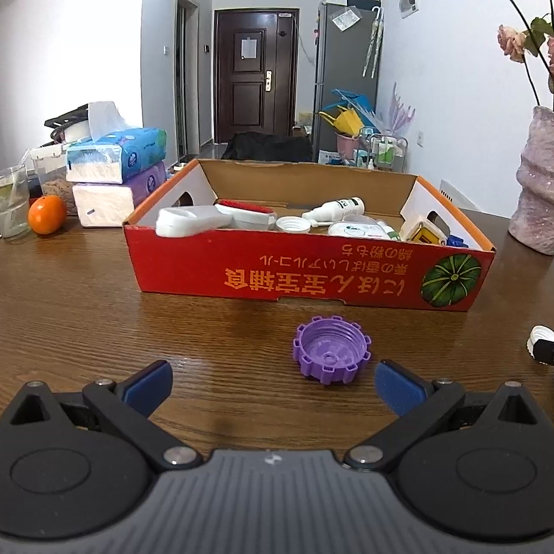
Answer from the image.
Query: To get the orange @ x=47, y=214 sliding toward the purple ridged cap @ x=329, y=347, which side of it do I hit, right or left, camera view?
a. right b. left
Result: b.
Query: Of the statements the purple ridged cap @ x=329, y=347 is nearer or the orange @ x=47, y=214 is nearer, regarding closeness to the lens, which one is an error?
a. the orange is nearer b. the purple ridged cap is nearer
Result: a.
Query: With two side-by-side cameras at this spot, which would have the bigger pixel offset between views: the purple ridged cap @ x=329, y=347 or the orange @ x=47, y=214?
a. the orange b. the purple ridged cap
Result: b.
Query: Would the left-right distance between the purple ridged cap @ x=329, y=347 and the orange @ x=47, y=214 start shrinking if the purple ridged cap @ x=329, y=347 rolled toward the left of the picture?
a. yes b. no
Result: a.
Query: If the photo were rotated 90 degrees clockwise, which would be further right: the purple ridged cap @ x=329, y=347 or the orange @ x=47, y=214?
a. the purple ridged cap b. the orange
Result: b.
